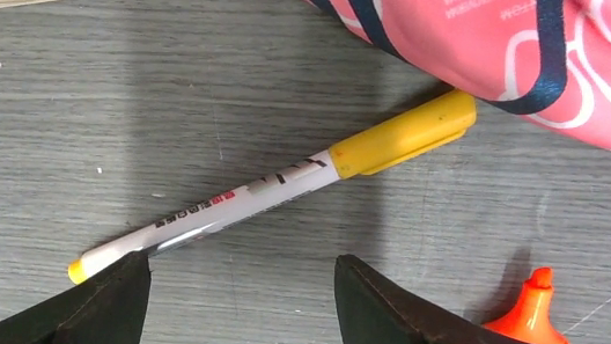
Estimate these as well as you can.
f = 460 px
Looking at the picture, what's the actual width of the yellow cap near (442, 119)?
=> 1.3 centimetres
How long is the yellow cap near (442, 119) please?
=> 4.1 centimetres
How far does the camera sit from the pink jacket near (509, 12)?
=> 9.5 centimetres
